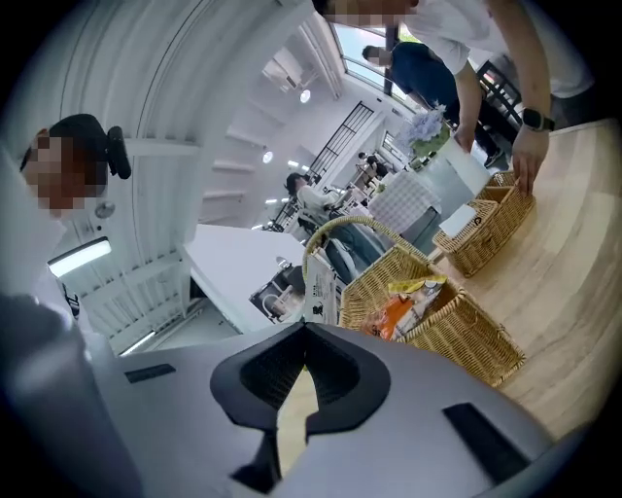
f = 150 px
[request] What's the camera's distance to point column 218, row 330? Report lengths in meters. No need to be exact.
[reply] 3.8 m
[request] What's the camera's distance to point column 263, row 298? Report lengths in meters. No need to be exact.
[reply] 2.4 m
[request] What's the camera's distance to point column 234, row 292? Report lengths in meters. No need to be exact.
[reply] 2.1 m
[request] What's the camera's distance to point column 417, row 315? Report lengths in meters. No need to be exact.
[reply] 0.1 m
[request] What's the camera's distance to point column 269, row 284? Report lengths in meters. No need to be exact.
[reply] 2.7 m
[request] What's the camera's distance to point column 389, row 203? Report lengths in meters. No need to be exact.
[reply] 1.5 m
